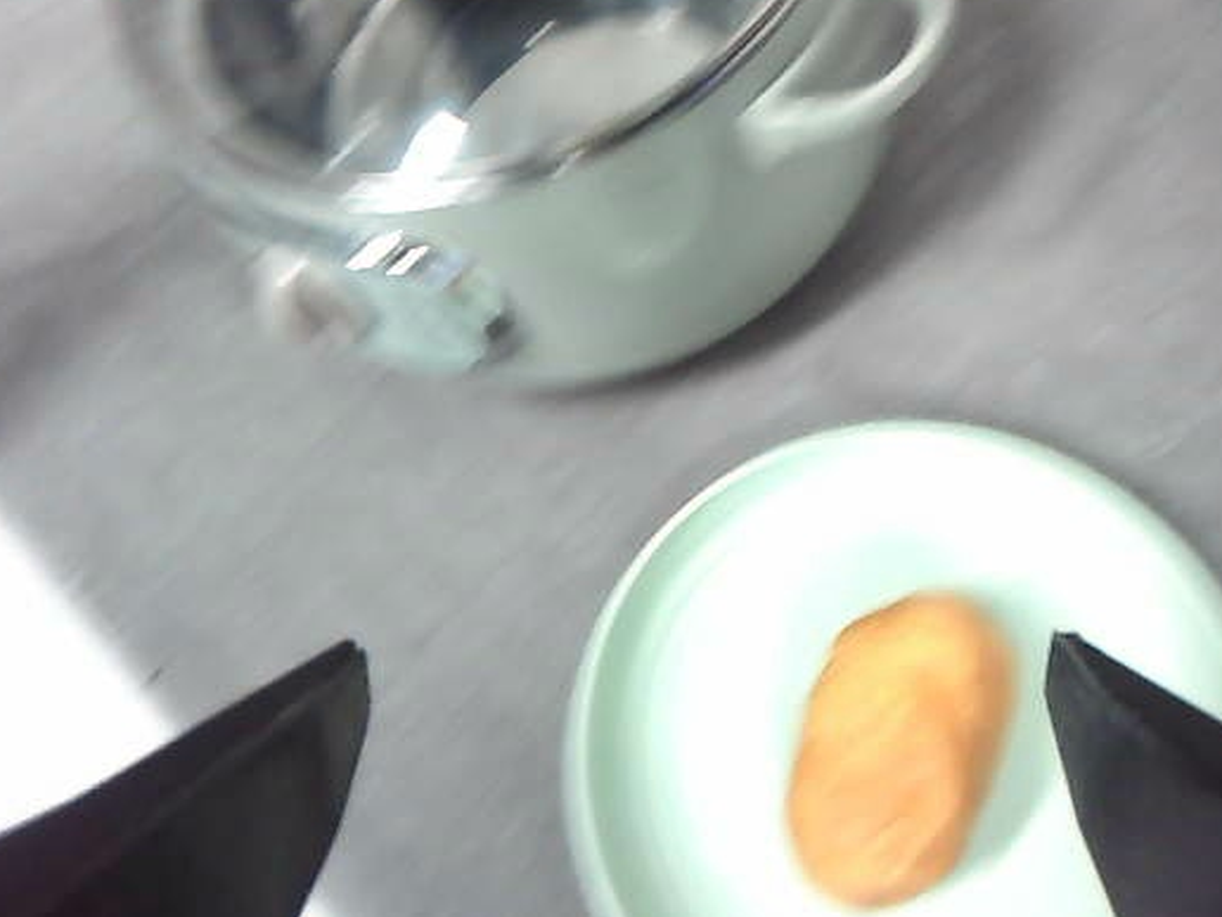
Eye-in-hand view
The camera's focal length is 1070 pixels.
Is the orange-brown potato most distant from the right or left edge of the photo?
(A) right (B) left
(B) left
For a grab at the centre of this view, which way would the grab be too far relative to the orange-brown potato, left or right?
(A) left (B) right
(A) left
